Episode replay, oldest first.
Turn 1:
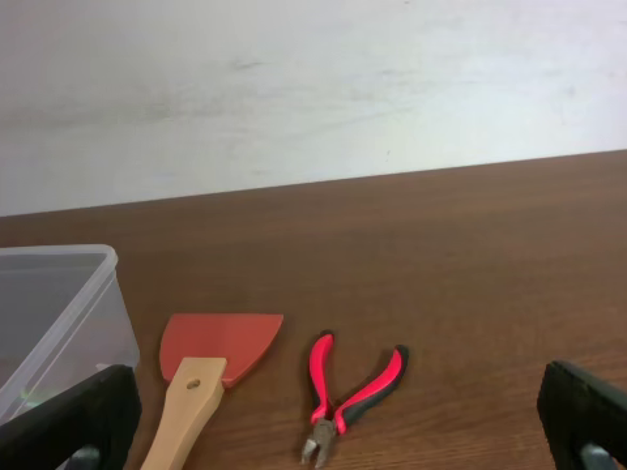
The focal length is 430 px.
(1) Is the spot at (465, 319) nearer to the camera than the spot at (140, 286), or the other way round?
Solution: The spot at (465, 319).
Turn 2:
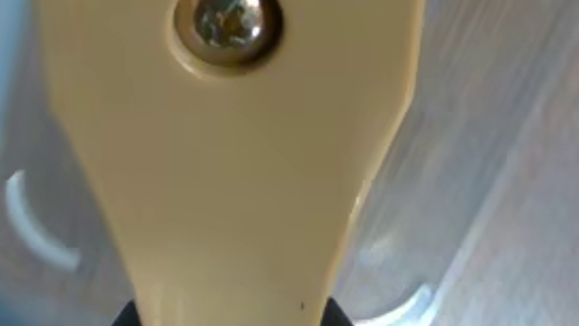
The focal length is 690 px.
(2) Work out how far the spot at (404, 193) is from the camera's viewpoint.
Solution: Roughly 233 mm.
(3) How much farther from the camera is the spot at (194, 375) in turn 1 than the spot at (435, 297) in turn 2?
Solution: 60 mm.
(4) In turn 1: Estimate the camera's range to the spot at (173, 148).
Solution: Roughly 608 mm.
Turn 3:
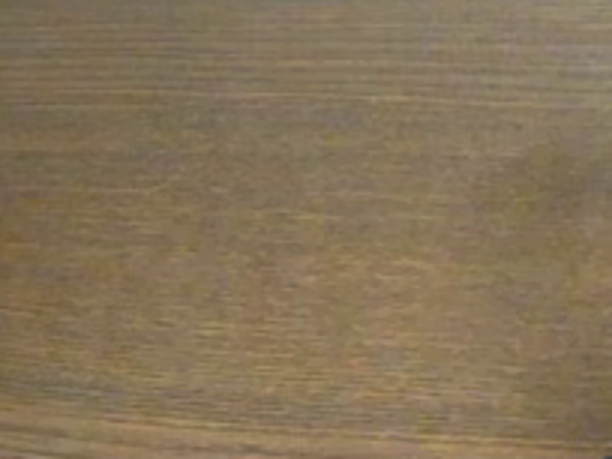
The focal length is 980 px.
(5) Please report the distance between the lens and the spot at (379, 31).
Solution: Roughly 437 mm.
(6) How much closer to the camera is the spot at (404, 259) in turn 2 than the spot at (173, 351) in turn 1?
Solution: 100 mm.
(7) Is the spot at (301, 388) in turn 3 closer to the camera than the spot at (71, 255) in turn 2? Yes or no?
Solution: No.
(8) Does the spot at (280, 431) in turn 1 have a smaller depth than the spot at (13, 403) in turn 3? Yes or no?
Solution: Yes.
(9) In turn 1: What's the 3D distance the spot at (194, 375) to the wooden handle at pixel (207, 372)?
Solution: Roughly 9 mm.
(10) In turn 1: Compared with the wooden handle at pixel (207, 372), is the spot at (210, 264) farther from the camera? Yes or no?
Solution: Yes.
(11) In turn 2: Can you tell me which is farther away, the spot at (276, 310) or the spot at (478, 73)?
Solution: The spot at (478, 73).
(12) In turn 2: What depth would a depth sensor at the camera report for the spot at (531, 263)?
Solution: Roughly 246 mm.
